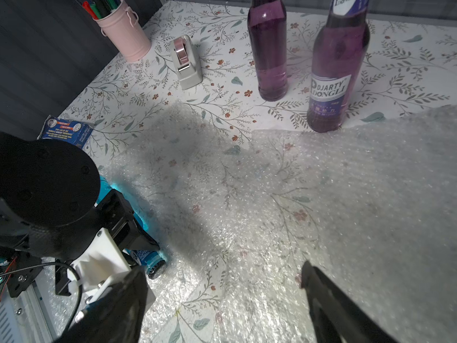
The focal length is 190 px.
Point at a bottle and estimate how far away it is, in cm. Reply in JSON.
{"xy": [342, 42], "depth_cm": 18.9}
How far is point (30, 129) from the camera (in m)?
0.563
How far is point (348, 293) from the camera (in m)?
0.222
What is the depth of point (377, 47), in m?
0.348
